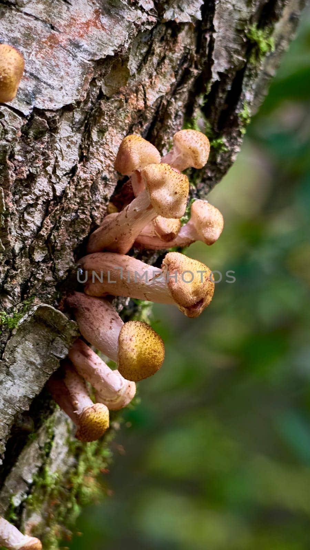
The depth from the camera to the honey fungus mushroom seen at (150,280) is 32.9 cm.
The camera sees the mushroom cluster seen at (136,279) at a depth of 33.3 cm.
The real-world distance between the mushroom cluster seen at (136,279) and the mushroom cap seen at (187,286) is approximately 3.7 cm.
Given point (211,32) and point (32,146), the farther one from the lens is point (211,32).
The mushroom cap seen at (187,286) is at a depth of 30.3 cm.
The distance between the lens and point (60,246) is 33.6 cm.
